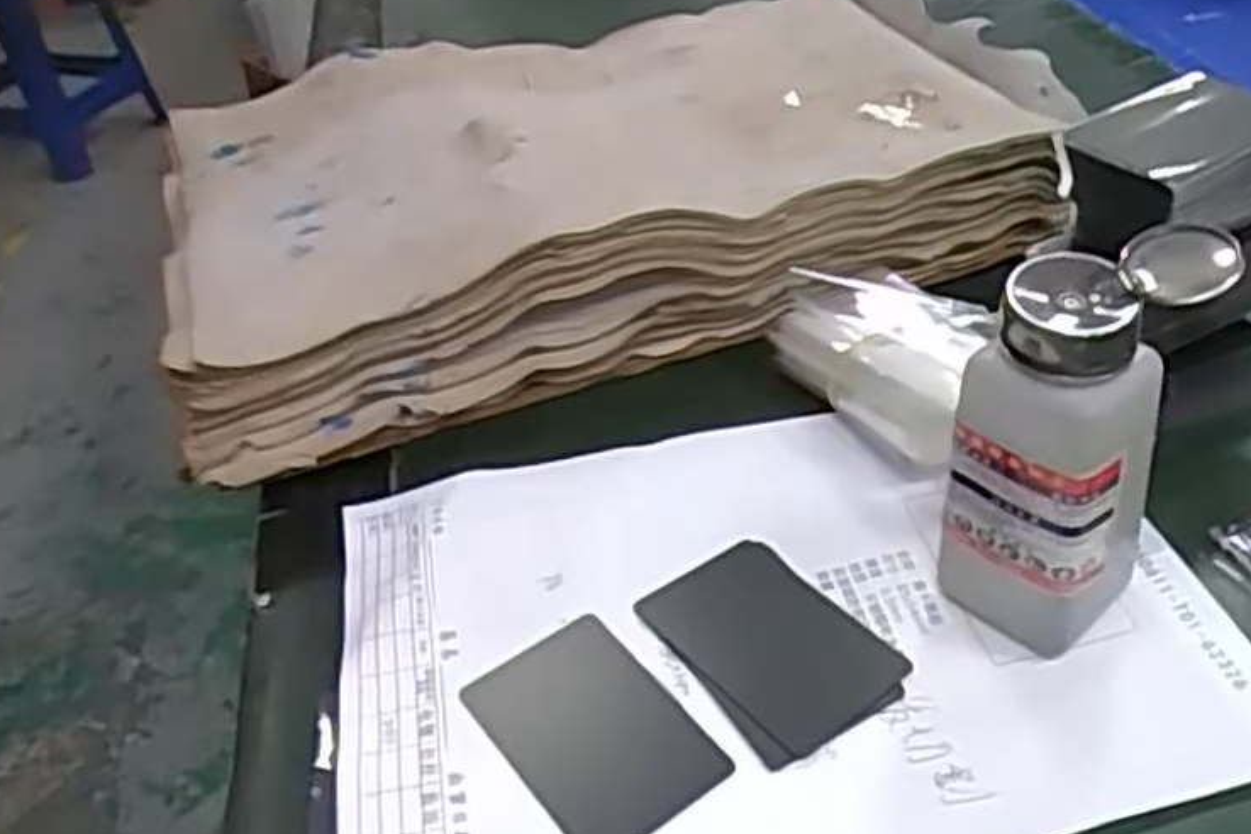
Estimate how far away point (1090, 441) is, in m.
0.36
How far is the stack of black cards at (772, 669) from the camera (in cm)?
41.3
